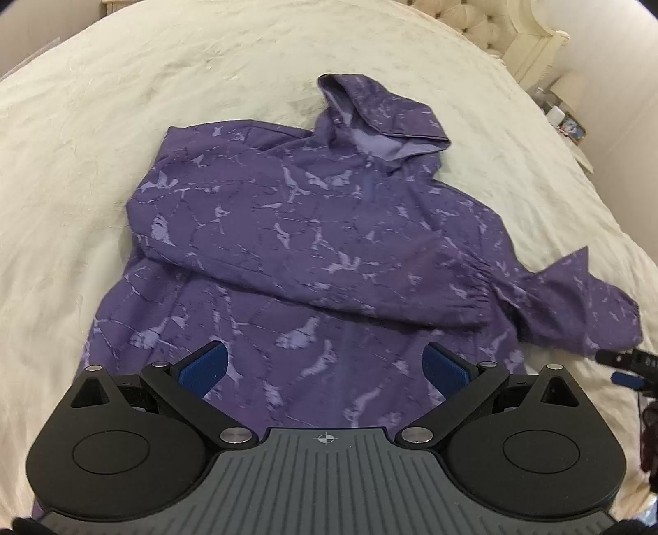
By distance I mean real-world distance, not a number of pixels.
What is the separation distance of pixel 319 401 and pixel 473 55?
1361 mm

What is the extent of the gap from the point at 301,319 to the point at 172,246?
0.413ft

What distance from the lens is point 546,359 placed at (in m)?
0.287

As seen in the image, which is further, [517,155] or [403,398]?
[517,155]

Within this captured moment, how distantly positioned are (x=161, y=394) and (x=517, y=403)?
0.110 m

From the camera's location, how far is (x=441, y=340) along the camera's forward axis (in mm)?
269

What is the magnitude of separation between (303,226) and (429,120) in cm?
32.1

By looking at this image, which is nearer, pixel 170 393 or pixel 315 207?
pixel 170 393

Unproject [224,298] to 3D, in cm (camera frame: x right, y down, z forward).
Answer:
(-8.0, 2.4, 23.6)

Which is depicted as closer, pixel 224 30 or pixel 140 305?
pixel 140 305

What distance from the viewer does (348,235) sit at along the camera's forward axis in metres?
0.306

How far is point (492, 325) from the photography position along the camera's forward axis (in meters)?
0.288

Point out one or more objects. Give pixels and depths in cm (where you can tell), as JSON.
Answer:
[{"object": "cream bedspread", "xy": [82, 164], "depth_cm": 25.1}, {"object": "purple marbled hooded jacket", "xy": [287, 230], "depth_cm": 28.8}, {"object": "tufted cream headboard", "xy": [472, 16]}]

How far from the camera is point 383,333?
0.264 meters

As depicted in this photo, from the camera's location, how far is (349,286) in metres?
0.272

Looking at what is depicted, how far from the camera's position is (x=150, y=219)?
0.752 ft

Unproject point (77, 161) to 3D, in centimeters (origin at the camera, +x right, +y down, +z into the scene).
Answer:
(-29.2, -12.9, 25.0)

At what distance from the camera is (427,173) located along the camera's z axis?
0.383 m
